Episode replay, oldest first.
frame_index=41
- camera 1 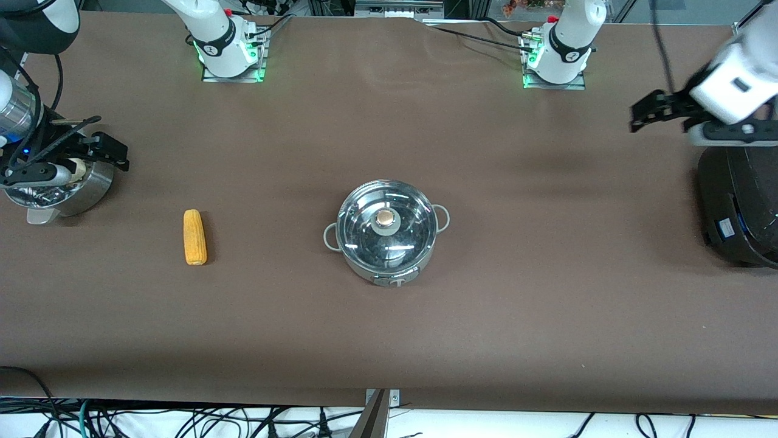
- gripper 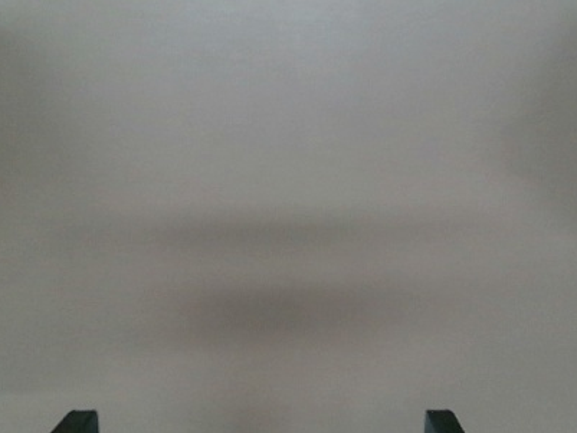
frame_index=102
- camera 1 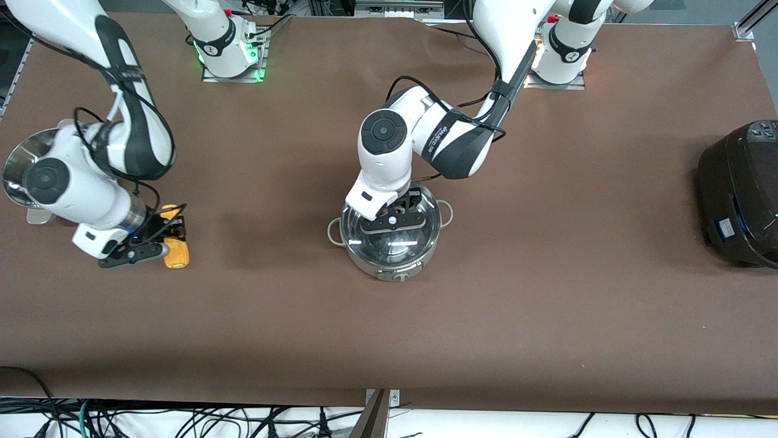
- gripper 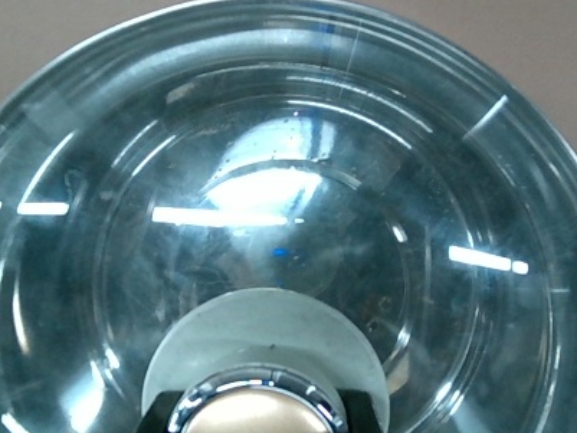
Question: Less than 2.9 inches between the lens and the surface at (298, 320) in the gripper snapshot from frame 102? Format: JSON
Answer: {"estimate": false}

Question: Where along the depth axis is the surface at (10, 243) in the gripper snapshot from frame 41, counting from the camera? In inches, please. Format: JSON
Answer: {"estimate_in": 23.9}

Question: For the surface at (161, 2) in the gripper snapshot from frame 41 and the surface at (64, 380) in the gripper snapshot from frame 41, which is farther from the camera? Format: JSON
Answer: {"estimate": "surface at (64, 380) in the gripper snapshot from frame 41"}

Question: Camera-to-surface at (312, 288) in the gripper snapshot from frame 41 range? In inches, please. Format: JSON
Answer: {"estimate_in": 24.0}

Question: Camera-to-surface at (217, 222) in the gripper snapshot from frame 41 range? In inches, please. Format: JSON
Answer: {"estimate_in": 23.4}

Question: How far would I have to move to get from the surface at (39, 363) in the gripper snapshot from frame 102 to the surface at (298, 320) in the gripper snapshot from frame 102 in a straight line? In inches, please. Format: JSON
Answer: {"estimate_in": 3.8}

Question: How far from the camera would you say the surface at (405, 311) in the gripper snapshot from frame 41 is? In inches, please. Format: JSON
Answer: {"estimate_in": 24.1}

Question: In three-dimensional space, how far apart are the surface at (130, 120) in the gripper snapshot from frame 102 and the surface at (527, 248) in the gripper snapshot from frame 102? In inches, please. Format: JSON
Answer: {"estimate_in": 5.3}

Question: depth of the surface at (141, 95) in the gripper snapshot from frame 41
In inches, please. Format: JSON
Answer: {"estimate_in": 22.2}

